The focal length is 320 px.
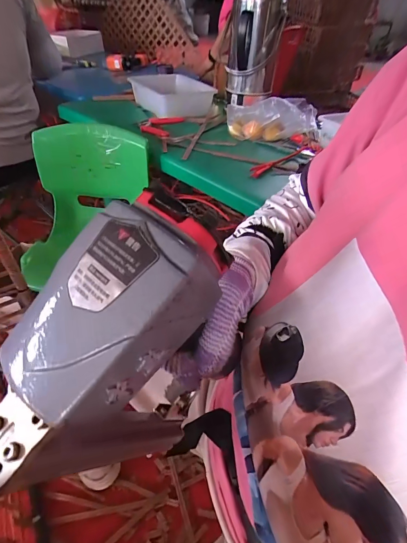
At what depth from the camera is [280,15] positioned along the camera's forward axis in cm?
88.6

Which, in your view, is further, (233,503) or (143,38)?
(143,38)

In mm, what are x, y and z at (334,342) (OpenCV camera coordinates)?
(78, 43, 192)

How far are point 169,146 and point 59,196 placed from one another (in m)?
0.33

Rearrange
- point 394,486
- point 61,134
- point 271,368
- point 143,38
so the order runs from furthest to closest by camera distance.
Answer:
1. point 143,38
2. point 61,134
3. point 271,368
4. point 394,486

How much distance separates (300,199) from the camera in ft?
1.12

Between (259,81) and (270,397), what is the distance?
3.492 feet

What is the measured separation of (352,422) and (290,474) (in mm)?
54

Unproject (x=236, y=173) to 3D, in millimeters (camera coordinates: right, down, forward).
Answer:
(74, -219, 713)

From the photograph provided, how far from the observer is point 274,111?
81.5 centimetres

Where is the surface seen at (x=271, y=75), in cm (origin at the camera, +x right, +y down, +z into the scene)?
(20.3, -58.9, 95.7)

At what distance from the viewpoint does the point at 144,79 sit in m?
1.03

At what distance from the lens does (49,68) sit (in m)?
1.27

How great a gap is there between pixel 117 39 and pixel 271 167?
5.346ft

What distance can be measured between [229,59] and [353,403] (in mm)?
1130

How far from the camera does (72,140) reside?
787 mm

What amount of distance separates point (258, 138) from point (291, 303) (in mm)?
747

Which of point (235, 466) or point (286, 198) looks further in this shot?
point (286, 198)

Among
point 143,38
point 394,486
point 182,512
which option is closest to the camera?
point 394,486

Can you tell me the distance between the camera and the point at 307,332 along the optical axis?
208 millimetres

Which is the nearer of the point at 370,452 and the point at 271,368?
the point at 370,452

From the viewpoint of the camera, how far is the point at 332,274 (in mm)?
202

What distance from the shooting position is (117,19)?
5.789ft
